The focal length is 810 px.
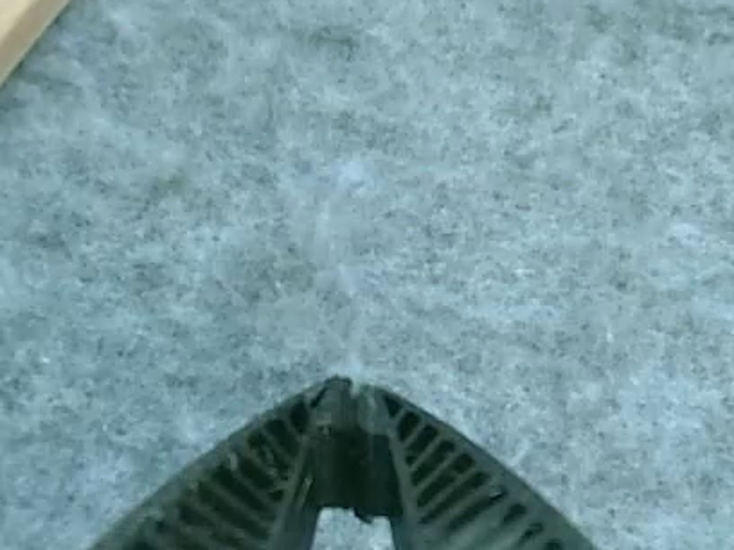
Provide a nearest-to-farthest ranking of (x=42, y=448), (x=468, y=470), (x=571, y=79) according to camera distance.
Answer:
(x=468, y=470) < (x=42, y=448) < (x=571, y=79)

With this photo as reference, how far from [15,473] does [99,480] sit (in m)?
0.014

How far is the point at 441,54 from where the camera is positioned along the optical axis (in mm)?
163

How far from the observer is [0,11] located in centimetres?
14.8

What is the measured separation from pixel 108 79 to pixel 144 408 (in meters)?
0.062

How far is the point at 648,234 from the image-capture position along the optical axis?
159 mm

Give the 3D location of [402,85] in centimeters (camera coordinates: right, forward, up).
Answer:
(0.7, 16.1, 3.8)

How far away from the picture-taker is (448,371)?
0.490 ft

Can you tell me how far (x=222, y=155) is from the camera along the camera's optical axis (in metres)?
0.154

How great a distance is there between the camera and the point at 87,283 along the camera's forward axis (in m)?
0.147

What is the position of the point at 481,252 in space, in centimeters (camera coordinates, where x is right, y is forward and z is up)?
(2.2, 15.5, 0.4)

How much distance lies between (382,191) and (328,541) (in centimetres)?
6.4

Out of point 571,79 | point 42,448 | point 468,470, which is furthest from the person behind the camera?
point 571,79

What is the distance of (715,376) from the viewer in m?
0.154

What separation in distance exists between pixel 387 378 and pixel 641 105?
0.078 m

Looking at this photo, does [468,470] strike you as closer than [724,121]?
Yes

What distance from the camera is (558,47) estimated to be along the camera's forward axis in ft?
0.545

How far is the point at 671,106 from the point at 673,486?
0.076 metres

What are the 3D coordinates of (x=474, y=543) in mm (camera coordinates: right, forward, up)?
(12, 92, -30)

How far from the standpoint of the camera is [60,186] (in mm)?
151

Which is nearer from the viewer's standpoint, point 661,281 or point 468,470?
point 468,470

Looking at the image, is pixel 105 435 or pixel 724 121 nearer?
pixel 105 435

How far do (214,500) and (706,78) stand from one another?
0.132 meters
